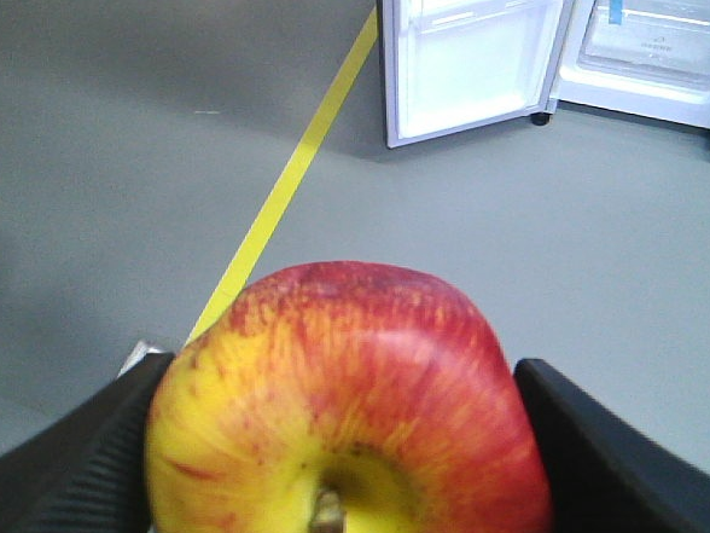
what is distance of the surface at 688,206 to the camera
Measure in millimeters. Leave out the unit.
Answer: 1301
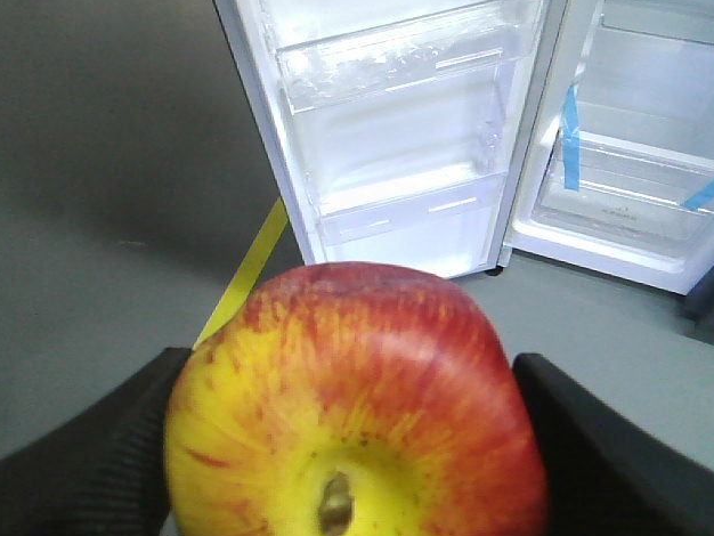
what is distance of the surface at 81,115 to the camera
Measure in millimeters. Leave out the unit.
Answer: 1626
